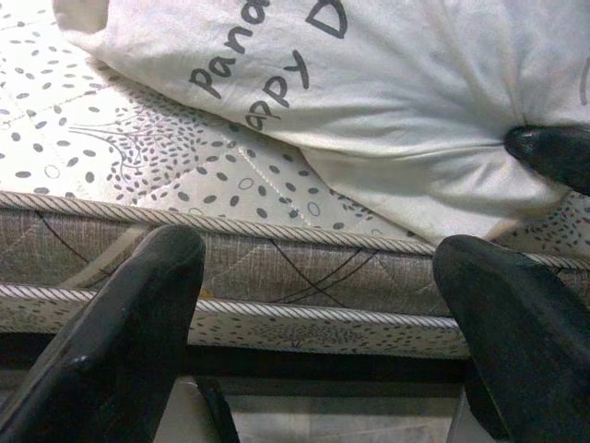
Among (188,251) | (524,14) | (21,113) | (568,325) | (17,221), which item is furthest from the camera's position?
(21,113)

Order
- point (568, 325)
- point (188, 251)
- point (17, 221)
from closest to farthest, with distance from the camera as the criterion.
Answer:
point (568, 325) < point (188, 251) < point (17, 221)

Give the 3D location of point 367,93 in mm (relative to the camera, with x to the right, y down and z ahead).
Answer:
(39, -74, 219)

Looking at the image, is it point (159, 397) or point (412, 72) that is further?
point (412, 72)

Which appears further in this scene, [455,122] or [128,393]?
[455,122]

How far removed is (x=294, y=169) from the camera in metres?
0.280

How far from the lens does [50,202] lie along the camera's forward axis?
229 mm

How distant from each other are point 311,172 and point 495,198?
12.5 cm

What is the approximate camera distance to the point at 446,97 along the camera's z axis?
218 millimetres

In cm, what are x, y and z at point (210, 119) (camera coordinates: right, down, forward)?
(-6.9, -7.8, 29.1)

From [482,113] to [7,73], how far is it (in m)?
0.335

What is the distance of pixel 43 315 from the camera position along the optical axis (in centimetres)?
29.9

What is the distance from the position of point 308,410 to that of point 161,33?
543 mm

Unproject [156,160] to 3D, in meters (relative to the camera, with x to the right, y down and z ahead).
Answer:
(-0.100, -0.042, 0.261)

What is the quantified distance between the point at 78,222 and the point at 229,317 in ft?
0.446

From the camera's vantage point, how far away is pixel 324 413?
580mm

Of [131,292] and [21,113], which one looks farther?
[21,113]

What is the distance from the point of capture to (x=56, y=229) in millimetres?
233

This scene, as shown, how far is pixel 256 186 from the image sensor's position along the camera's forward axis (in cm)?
26.6

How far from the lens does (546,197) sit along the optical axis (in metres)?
0.229

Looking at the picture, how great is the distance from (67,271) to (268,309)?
139 mm

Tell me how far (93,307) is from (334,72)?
0.633 feet

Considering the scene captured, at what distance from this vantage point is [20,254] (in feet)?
0.786
